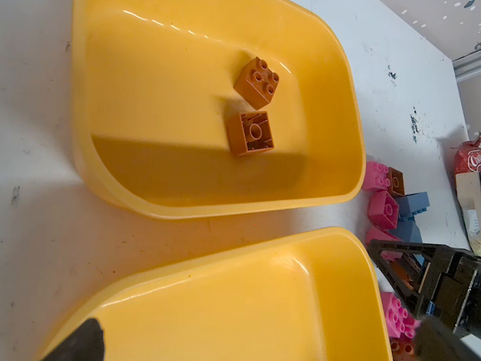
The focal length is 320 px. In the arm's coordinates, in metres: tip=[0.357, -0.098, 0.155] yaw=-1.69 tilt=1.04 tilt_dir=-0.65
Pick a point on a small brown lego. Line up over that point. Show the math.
Small brown lego: at (258, 80)
Spot straight below the gripper: (108, 307)
Gap right in the picture: about 0.093 m
Gap up in the picture: about 0.172 m
Picture right, in the arm's axes = (cos(yaw), sin(yaw)) = (cos(-1.69), sin(-1.69)) = (-0.119, -0.993)
Picture up, in the arm's axes = (-sin(yaw), cos(yaw)) = (0.993, -0.119)
Move = gap right * picture right + gap up * picture up = 0.093 * (-0.119, -0.993) + 0.172 * (0.993, -0.119) = (0.160, -0.113) m
Goal = tip + move = (0.357, -0.098) + (0.160, -0.113) = (0.517, -0.211) m
Length of the move = sqrt(0.160^2 + (-0.113)^2) = 0.196 m
Lined up already (within 0.02 m)? 0.196 >= 0.02, so no
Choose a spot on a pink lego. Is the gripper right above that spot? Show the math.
Pink lego: at (382, 206)
Spot straight below the gripper: (108, 307)
Gap right in the picture: about 0.296 m
Gap up in the picture: about 0.094 m
Picture right, in the arm's axes = (cos(yaw), sin(yaw)) = (cos(-1.69), sin(-1.69)) = (-0.119, -0.993)
Picture up, in the arm's axes = (-sin(yaw), cos(yaw)) = (0.993, -0.119)
Move = gap right * picture right + gap up * picture up = 0.296 * (-0.119, -0.993) + 0.094 * (0.993, -0.119) = (0.058, -0.305) m
Goal = tip + move = (0.357, -0.098) + (0.058, -0.305) = (0.415, -0.403) m
Length of the move = sqrt(0.058^2 + (-0.305)^2) = 0.310 m
Lined up (within 0.02 m)? 0.310 >= 0.02, so no
